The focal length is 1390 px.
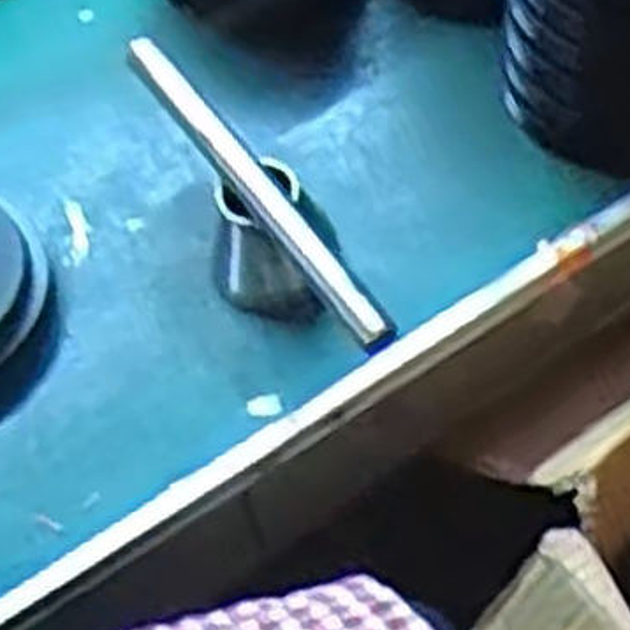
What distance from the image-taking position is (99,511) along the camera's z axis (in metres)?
0.61

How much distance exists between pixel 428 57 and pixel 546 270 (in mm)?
156

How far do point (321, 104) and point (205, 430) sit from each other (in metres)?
0.20

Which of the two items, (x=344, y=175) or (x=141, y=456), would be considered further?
(x=344, y=175)

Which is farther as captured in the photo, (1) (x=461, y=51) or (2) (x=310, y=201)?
(1) (x=461, y=51)

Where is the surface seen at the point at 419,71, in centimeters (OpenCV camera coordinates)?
(5.6, -13.0, 74.1)

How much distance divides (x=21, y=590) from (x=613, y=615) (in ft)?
0.83

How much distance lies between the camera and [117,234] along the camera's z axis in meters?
0.70

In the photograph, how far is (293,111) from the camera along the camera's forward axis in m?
0.72

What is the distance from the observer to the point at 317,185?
0.69m

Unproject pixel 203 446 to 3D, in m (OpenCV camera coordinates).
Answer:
(-0.048, 0.057, 0.612)

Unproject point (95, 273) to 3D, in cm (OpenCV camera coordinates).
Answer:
(-10.6, -2.0, 68.6)

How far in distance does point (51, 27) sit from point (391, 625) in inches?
16.53

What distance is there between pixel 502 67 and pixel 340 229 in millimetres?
141

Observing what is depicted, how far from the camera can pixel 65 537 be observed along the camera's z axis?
0.61 meters

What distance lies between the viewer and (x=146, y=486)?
61.0 cm

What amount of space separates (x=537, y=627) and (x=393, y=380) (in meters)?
0.13

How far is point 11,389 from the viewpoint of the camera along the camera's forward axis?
645mm

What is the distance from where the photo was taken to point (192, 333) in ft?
2.21

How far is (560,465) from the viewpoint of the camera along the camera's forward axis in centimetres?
64.6
